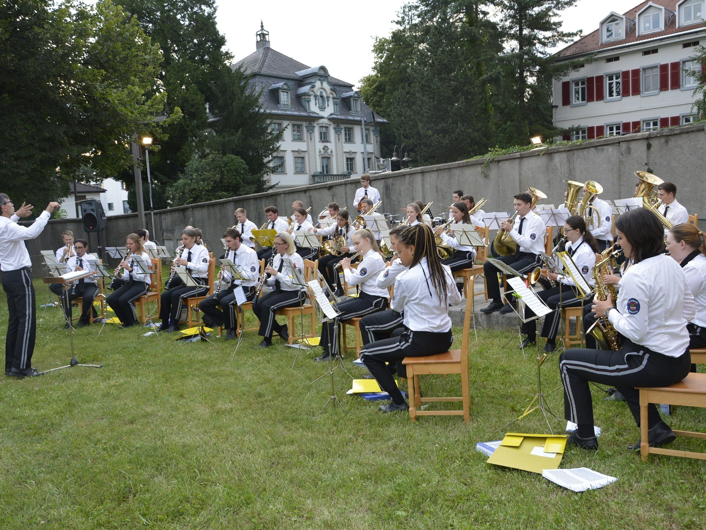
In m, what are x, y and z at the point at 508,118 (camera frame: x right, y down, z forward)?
(8.09, -7.63, 29.19)

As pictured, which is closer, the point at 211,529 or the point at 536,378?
the point at 211,529

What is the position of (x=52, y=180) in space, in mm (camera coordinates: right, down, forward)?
(-8771, -2458, 16359)

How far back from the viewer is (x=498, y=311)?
305 inches

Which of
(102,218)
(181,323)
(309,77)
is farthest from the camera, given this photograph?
(309,77)

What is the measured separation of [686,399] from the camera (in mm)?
3529

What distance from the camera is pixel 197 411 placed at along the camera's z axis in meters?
5.38

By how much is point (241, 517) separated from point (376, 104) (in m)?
47.5

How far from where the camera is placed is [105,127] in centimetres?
1667

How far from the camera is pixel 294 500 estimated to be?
3.63 m

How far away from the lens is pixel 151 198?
79.0 feet

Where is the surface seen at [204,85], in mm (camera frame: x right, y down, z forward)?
(-7953, -9595, 30000)

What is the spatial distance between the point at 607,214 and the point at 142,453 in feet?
23.7

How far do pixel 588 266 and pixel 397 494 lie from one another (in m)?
3.64

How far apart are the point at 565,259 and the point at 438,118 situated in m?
26.6

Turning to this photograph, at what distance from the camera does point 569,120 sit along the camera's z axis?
32.7 m

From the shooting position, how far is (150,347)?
823 cm

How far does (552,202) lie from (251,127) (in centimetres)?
2099

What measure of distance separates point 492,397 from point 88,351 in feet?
19.3

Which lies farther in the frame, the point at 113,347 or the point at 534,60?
the point at 534,60

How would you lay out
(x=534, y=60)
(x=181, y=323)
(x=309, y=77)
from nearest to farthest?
(x=181, y=323) → (x=534, y=60) → (x=309, y=77)

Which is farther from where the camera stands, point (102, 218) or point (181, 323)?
point (102, 218)

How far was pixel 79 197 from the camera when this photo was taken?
163ft
